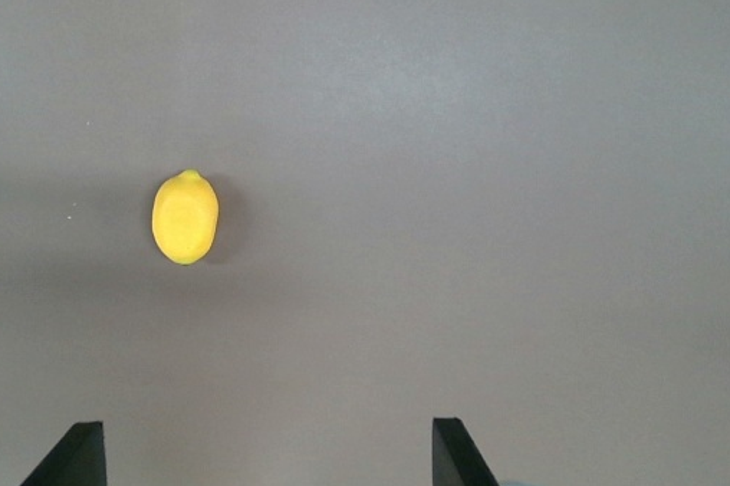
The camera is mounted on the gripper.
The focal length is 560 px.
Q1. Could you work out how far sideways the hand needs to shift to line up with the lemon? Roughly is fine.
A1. Left: 10 centimeters

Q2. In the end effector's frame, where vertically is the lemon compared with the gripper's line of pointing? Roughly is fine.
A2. Up: 3 centimeters

